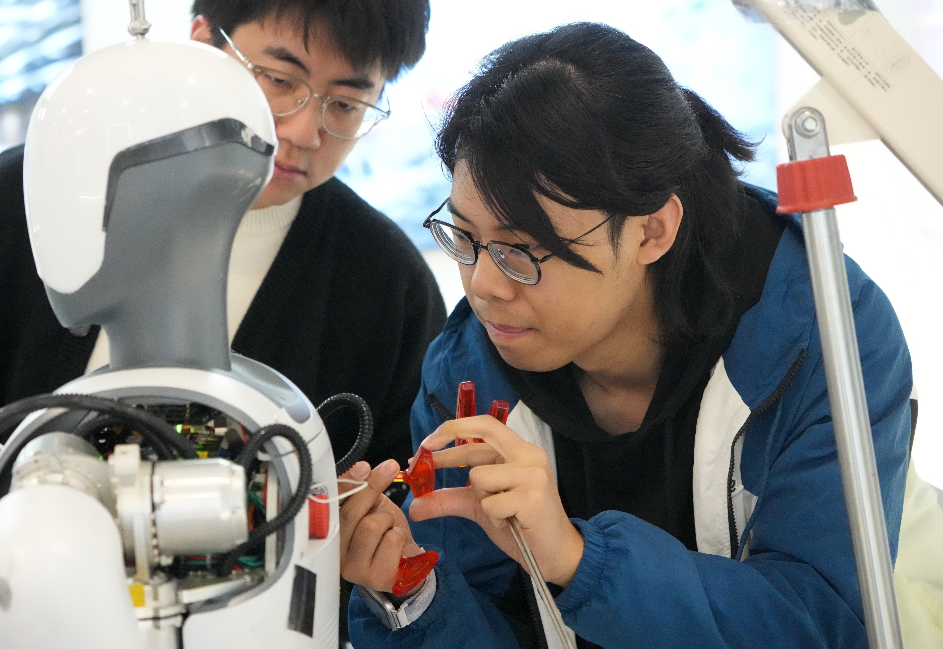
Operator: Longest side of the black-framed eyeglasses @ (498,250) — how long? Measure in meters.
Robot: about 0.16 m
